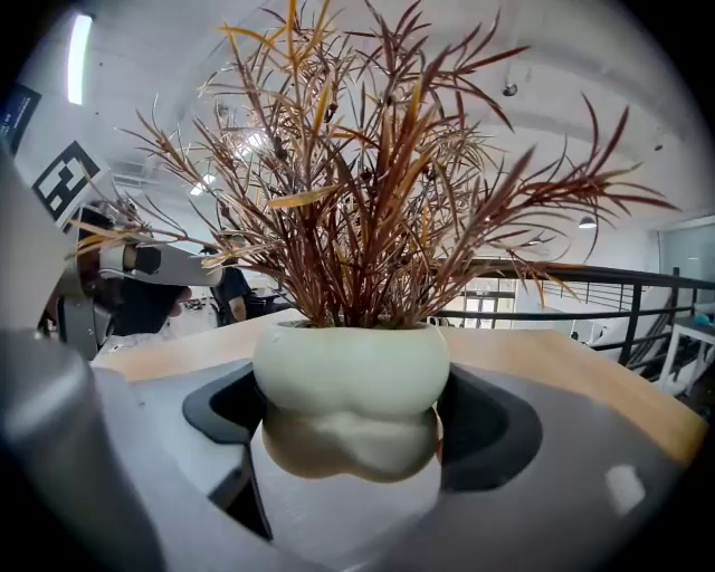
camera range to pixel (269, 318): 654 mm
